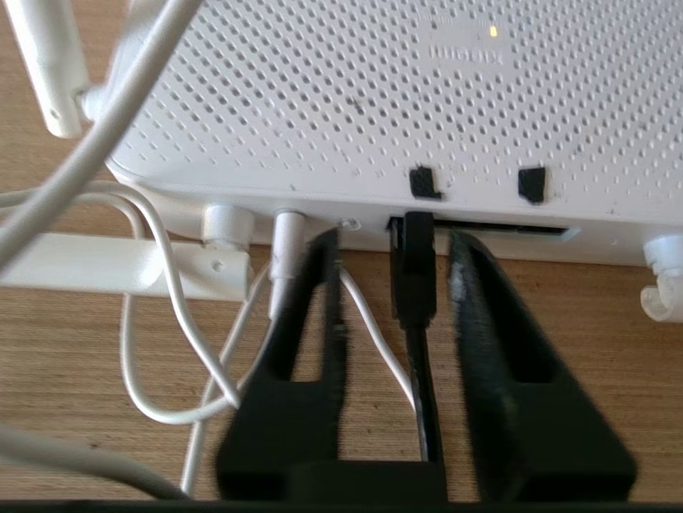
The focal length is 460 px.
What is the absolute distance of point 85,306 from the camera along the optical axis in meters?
0.143

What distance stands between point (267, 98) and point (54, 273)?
0.252 feet

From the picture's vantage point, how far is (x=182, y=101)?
13.4 cm

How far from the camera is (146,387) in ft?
0.445

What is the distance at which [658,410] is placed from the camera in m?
0.142

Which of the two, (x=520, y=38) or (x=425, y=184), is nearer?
(x=425, y=184)

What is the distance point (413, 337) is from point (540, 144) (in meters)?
0.069

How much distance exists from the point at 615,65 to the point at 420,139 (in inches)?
2.85

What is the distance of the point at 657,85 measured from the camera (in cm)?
14.3

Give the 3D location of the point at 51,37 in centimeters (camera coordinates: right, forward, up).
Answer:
(-8.2, 13.0, 6.2)

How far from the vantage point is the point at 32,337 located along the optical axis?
0.139m

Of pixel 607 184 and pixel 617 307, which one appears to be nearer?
pixel 607 184

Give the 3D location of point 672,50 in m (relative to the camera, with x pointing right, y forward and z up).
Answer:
(0.111, 0.149, 0.069)

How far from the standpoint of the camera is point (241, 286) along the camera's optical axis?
0.424ft

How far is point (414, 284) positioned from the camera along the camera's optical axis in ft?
0.427

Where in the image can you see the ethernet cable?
[413, 275]

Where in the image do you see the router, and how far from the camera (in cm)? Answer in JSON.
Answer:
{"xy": [469, 106], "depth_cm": 13.8}

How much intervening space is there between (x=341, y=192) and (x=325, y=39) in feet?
0.180
